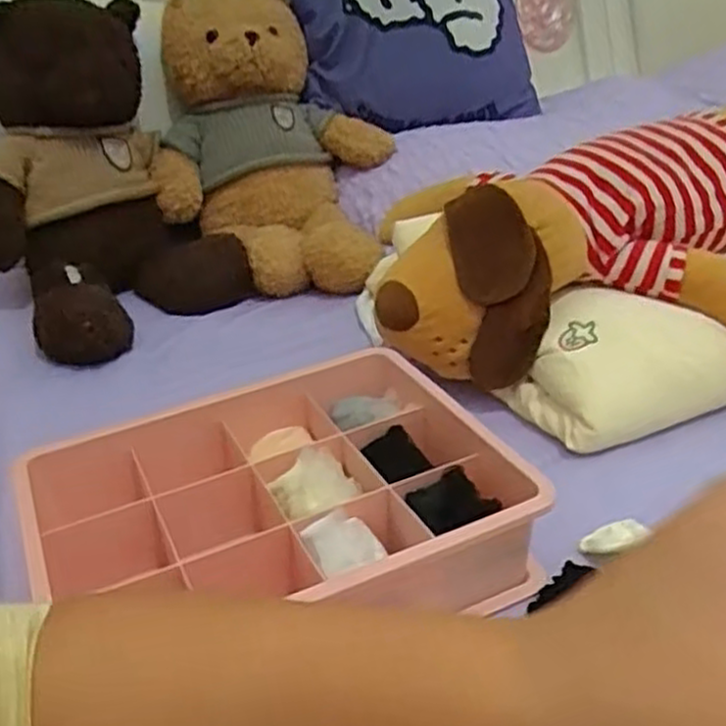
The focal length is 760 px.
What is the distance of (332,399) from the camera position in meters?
0.616

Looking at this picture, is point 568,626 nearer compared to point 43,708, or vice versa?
point 568,626

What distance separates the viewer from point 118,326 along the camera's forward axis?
723 millimetres

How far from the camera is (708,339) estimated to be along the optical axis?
0.588 m

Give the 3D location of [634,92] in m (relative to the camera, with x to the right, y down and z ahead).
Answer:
(0.408, -0.407, 1.166)

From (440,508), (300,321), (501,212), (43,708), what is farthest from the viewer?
(300,321)

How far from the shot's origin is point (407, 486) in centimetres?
49.6

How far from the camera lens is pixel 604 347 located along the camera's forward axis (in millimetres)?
617

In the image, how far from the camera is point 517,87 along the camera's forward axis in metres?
1.098

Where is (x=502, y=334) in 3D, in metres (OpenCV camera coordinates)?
(0.115, -0.023, 0.634)

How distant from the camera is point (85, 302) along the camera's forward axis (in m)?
0.730

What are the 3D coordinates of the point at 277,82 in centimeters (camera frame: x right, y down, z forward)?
(-10.5, -34.5, 94.0)

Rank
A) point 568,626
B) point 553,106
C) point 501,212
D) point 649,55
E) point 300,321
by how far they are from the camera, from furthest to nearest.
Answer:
point 649,55 > point 553,106 > point 300,321 > point 501,212 > point 568,626

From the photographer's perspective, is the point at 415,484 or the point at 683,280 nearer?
the point at 415,484

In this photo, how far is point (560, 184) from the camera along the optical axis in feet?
2.240

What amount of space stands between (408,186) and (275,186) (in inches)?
6.39

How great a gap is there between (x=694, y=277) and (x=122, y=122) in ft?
2.135

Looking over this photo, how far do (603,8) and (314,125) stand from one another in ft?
2.285

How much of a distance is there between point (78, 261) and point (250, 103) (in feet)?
0.964

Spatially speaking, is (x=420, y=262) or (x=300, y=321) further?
(x=300, y=321)

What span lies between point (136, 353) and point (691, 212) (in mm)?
563

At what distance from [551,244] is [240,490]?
326 millimetres

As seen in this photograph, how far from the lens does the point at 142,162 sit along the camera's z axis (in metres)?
0.902
